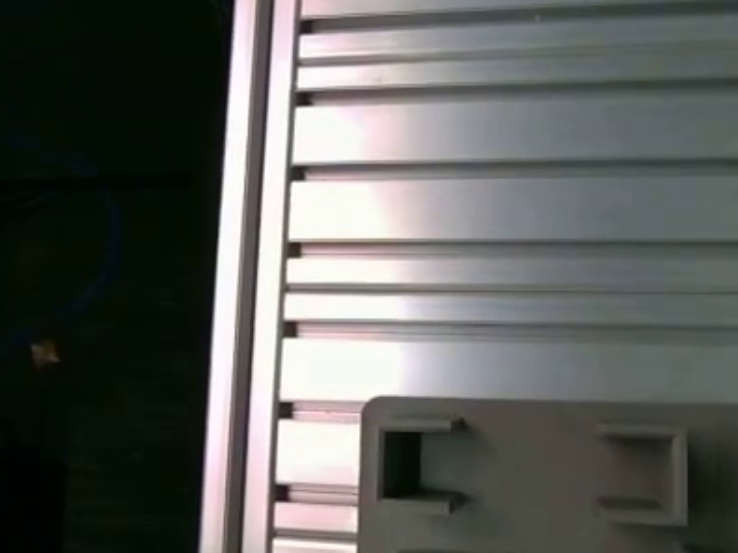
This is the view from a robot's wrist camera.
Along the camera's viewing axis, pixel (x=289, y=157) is 366 mm out.
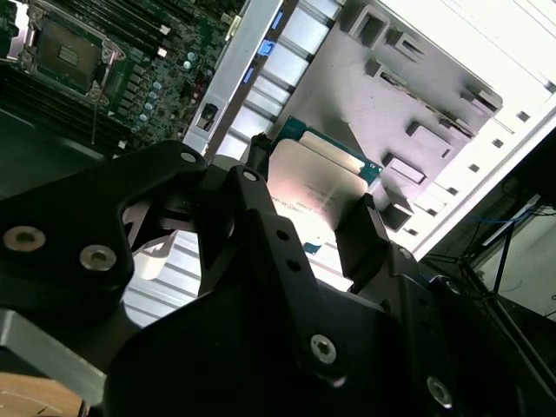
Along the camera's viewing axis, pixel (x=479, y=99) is 376 mm out.
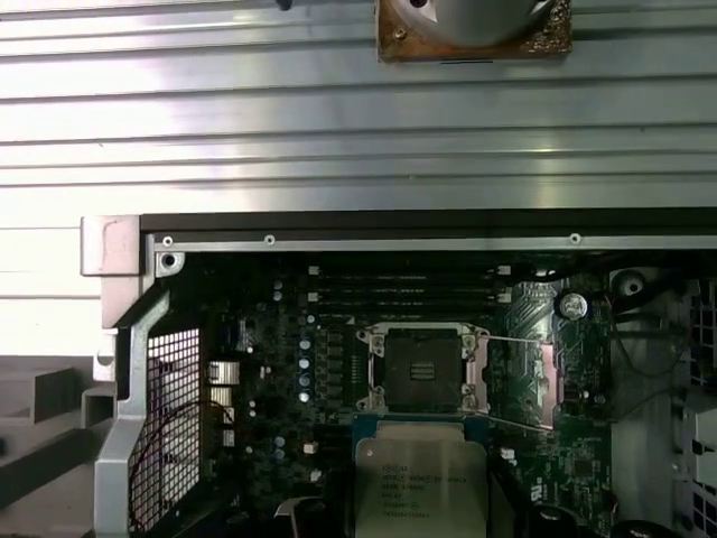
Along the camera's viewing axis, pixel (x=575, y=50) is 362 mm out.
